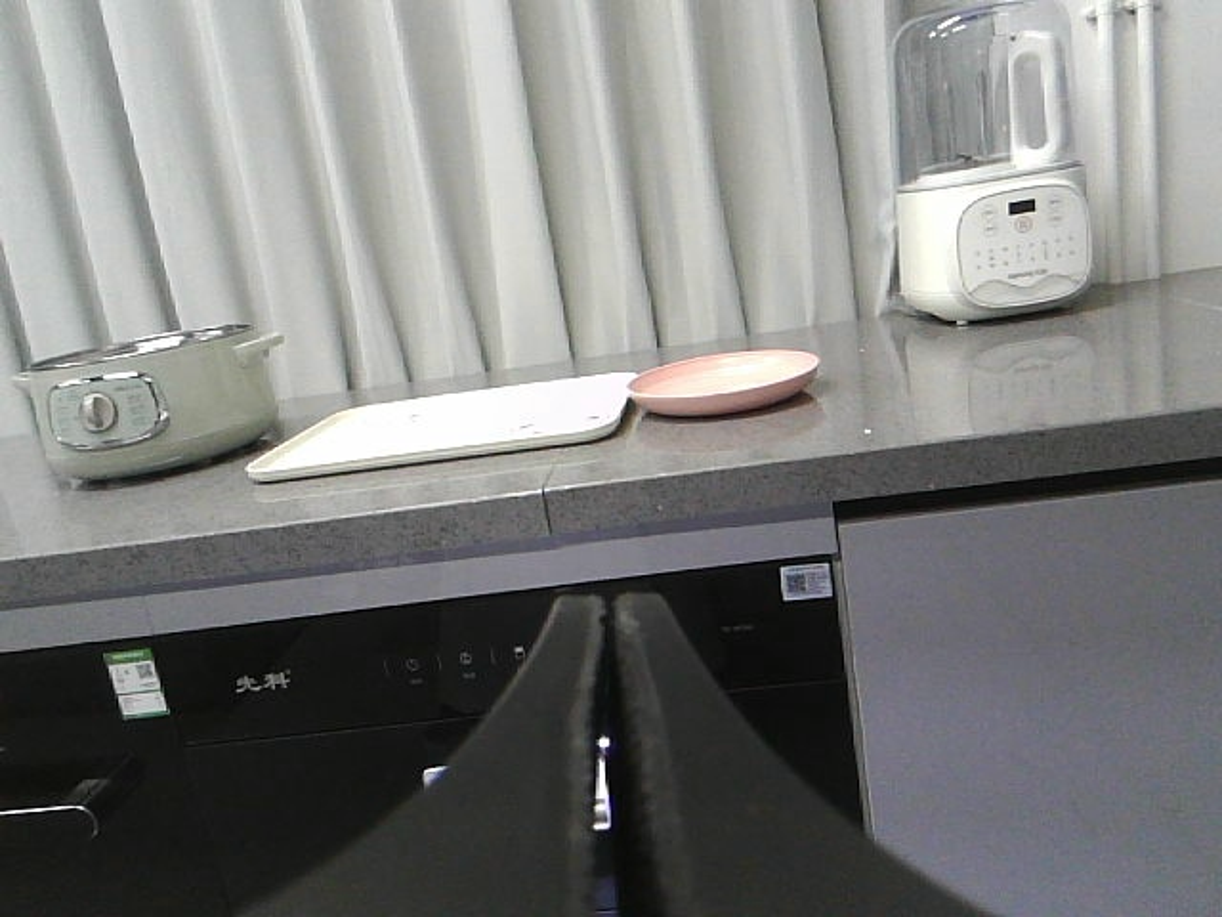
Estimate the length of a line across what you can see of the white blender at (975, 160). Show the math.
Actual size: about 21.7 cm
Edge pixels: (899, 164), (1074, 157)
Apparent size = sqrt((1074 - 899)^2 + (164 - 157)^2) = 175 px
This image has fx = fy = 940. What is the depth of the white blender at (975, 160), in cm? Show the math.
Distance = focal length * actual size / apparent size = 940 * 21.7 / 175 = 116.6 cm
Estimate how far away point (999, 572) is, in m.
0.746
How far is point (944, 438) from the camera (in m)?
0.722
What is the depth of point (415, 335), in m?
1.400
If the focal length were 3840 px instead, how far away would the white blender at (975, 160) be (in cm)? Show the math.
Distance = focal length * actual size / apparent size = 3840 * 21.7 / 175 = 476.2 cm
